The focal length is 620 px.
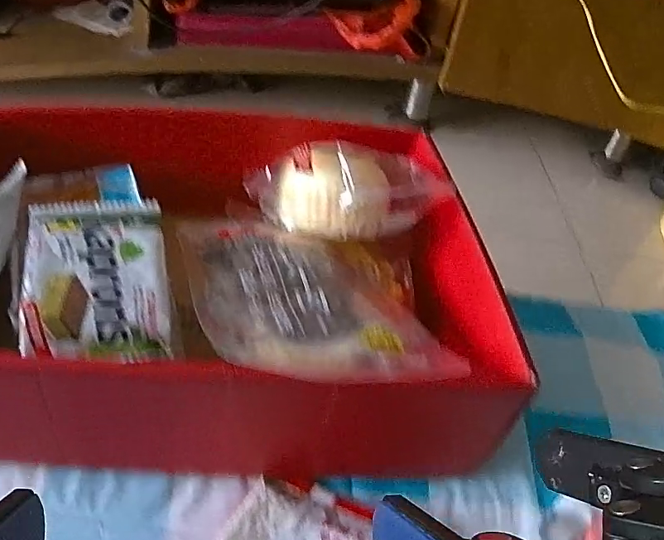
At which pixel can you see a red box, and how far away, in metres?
[181, 420], 0.206 metres

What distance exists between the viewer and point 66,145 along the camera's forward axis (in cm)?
31.8

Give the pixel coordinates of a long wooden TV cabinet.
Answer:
(132,51)

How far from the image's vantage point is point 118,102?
880 millimetres

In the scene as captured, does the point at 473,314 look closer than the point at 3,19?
Yes

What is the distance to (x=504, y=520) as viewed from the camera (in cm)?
25.4

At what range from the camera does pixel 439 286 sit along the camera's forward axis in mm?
307

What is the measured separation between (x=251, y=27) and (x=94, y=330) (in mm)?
657

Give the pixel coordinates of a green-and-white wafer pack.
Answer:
(94, 279)

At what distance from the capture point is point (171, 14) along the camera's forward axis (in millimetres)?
774

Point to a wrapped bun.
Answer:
[326, 188]

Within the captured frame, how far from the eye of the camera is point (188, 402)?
0.656 feet

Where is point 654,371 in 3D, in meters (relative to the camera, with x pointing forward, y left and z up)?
(0.345, -0.203, -0.054)

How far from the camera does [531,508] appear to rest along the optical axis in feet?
0.858

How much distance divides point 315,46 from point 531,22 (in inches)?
11.52

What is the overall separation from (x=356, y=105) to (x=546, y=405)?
0.761m

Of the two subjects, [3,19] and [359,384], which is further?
[3,19]

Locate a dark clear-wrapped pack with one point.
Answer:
[285,291]

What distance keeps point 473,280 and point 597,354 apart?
0.126 metres

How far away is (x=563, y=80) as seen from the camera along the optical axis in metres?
0.802

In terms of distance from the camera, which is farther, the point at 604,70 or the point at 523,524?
the point at 604,70

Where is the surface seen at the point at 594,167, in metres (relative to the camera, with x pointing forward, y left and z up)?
(1.033, -0.474, 0.192)
